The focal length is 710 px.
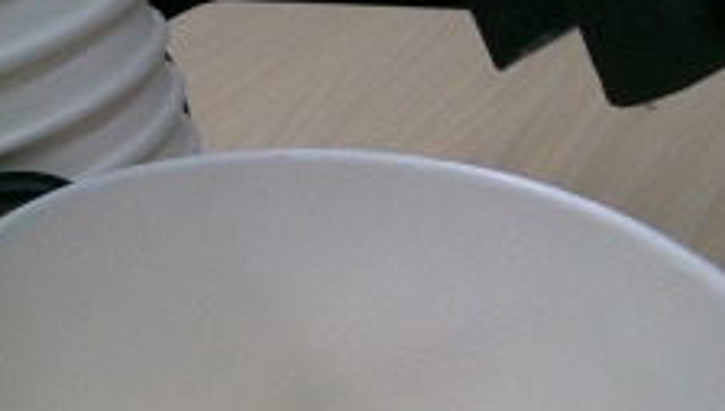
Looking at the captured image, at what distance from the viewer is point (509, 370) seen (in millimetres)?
98

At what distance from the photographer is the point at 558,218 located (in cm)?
10.0

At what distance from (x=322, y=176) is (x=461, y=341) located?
3.1 cm

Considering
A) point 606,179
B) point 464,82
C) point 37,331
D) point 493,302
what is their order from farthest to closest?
point 464,82 > point 606,179 > point 493,302 > point 37,331

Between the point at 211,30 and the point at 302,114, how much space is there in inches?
7.89

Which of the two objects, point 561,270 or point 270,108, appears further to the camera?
point 270,108

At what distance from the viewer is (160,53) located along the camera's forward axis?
0.480 feet

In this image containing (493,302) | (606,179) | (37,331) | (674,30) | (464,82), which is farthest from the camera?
(464,82)

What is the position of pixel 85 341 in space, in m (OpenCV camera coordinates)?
(-0.035, 0.017, 0.084)

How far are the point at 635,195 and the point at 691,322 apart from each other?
0.240 meters

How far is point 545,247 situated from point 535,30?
10.9 centimetres

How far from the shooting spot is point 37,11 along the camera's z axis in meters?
0.116

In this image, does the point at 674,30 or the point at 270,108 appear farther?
the point at 270,108

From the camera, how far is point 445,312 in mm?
102

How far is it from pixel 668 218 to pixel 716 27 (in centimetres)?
18.2

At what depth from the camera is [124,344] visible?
3.50 inches

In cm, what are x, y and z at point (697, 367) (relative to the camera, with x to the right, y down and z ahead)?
(3.7, 1.8, 8.4)

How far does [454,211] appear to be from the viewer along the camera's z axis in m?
0.102

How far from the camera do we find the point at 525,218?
0.330 ft

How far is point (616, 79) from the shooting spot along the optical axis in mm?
136

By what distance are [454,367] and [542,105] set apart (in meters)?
0.311

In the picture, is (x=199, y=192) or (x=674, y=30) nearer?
(x=199, y=192)

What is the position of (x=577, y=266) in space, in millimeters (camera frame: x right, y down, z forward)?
(28, 8, 97)
